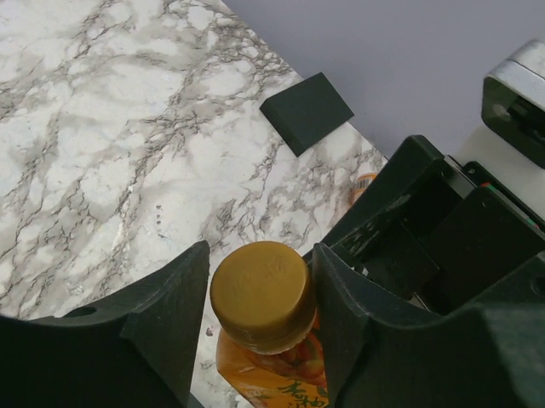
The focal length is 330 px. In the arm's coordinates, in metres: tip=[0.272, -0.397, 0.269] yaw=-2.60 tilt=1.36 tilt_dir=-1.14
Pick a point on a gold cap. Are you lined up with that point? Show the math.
Gold cap: pixel (260, 293)
Where the gripper would land, going straight down: (260, 250)
Error right in the image: about -0.009 m
Error up in the image: about -0.024 m
Image right, in the arm's axes = (cos(yaw), sin(yaw)) = (cos(-2.60), sin(-2.60)) = (-0.857, -0.516)
Image up, in the arm's axes = (-sin(yaw), cos(yaw)) = (0.516, -0.857)
Move = error right * image right + error up * image up = -0.009 * (-0.857, -0.516) + (-0.024) * (0.516, -0.857) = (-0.005, 0.025) m
Goal = tip + move = (0.272, -0.397) + (-0.005, 0.025) = (0.267, -0.372) m
Distance to move = sqrt((-0.005)^2 + 0.025^2) = 0.025 m
Lined up (within 0.02 m)? 0.025 >= 0.02, so no
